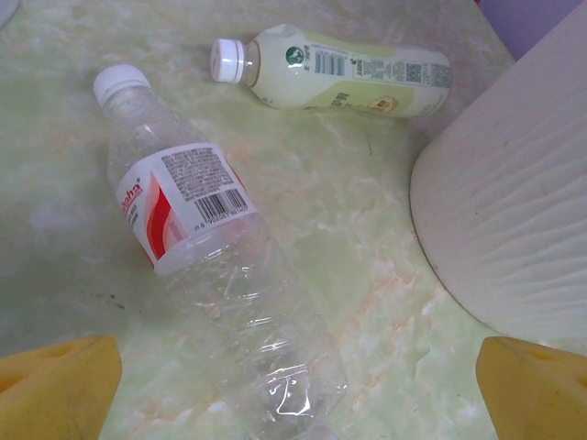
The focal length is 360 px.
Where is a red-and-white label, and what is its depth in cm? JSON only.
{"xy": [180, 192], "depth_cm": 18.1}
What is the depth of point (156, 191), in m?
0.179
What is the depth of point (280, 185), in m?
0.283
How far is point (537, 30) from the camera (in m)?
0.567
